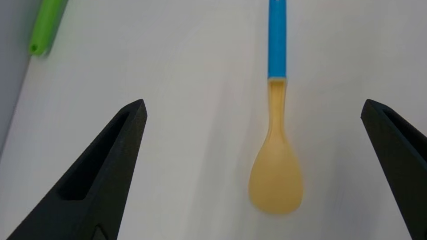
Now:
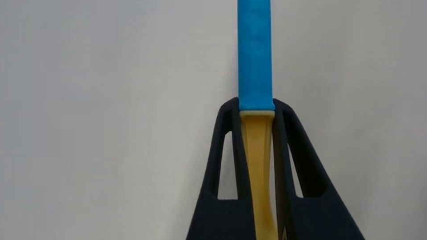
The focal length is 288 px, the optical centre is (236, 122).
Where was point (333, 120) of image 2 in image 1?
[336, 84]
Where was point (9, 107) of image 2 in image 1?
[95, 98]
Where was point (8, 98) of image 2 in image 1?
[93, 91]
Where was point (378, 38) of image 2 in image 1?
[369, 14]
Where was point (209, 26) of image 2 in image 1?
[233, 22]
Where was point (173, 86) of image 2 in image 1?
[210, 71]
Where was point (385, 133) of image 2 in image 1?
[381, 90]
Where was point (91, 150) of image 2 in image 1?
[153, 123]
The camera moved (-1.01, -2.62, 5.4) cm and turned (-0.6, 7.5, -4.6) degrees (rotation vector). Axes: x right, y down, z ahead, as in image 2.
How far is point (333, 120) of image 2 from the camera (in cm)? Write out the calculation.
Match in image 1: (336, 84)
Lens distortion: small
With the camera's turn undone = (336, 84) rotated by (0.6, -7.5, 4.6) degrees = (298, 89)
Parallax in x = 298 - 333 = -35 px
Pixels from centre = 298 - 236 = 62 px
Depth = (focal length × move right - pixels from centre × move ahead) / parallax = (288 × (-1.01) - 62 × 5.4) / (-35) = (-290.88 - 334.8) / (-35) = -625.68 / (-35) = 17.9 cm
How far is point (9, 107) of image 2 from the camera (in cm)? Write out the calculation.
Match in image 1: (95, 98)
Lens distortion: small
With the camera's turn undone = (95, 98) rotated by (0.6, -7.5, 4.6) degrees = (47, 79)
Parallax in x = 47 - 9 = 38 px
Pixels from centre = 47 - 236 = -189 px
Depth = (focal length × move right - pixels from centre × move ahead) / parallax = (288 × (-1.01) - (-189) × 5.4) / 38 = (-290.88 - (-1020.6)) / 38 = 729.72 / 38 = 19.2 cm
